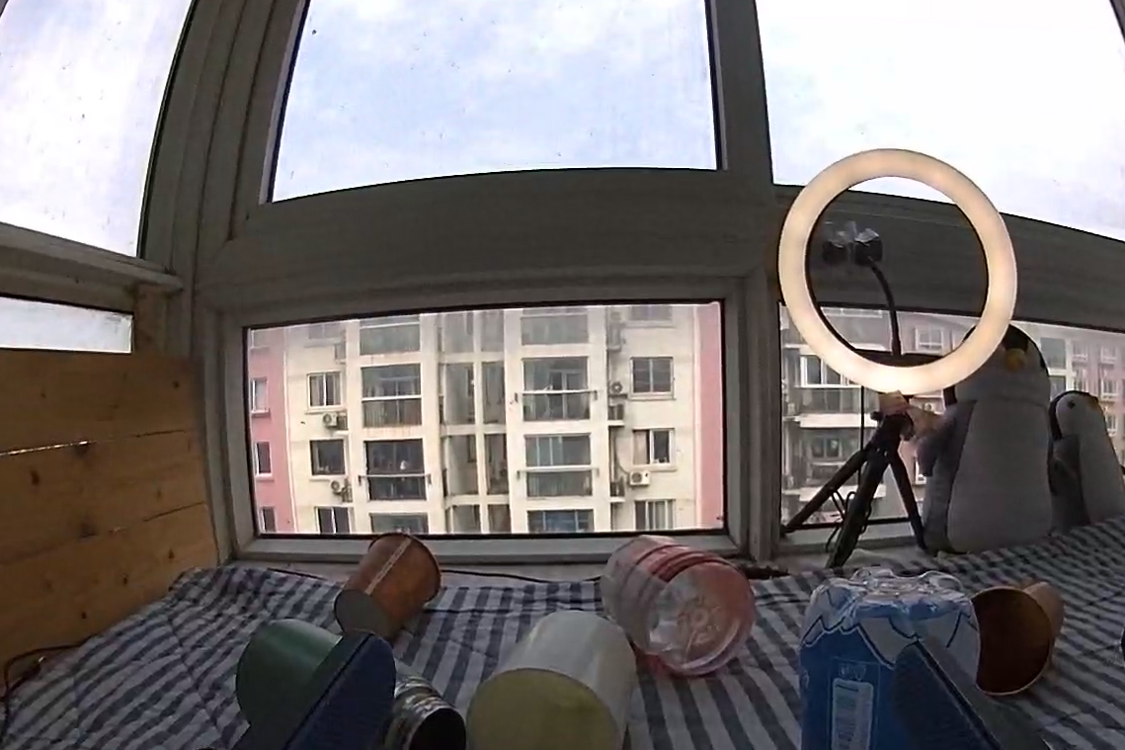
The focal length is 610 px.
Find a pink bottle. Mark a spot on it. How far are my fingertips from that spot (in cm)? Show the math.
Where the fingertips would meet: at (643, 614), depth ≈ 13.1 cm
Pink bottle: at (683, 604), depth ≈ 39.9 cm
Ahead = object depth - fingertip depth = 39.9 - 13.1 = 26.8 cm
Right of the fingertips ≈ 2.6 cm
Down from the fingertips ≈ 6.5 cm
Distance = √(ahead² + right² + down²) = √(26.8² + 2.6² + 6.5²) = 27.7 cm
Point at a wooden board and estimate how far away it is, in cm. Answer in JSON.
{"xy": [128, 568], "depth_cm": 47.1}
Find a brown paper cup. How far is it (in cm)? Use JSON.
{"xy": [1017, 622], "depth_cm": 34.2}
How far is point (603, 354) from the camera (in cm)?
75.4
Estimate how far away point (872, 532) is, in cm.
75.7
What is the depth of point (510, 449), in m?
0.763
